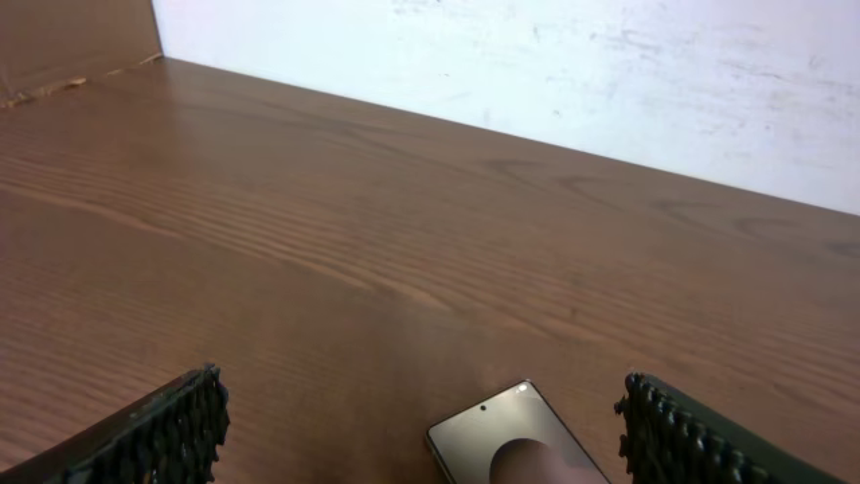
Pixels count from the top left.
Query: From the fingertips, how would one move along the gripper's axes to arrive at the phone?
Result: right: 1.6 inches, then down: 5.3 inches, then forward: 3.9 inches
